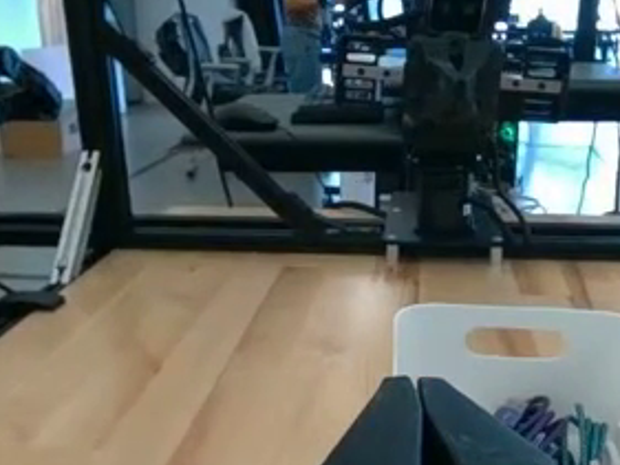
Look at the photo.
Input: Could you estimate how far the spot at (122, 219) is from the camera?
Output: 80.5cm
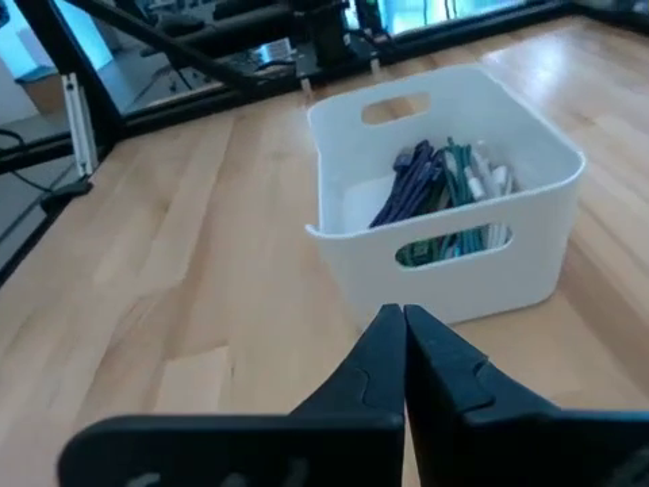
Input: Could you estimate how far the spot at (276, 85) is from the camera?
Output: 68.6cm
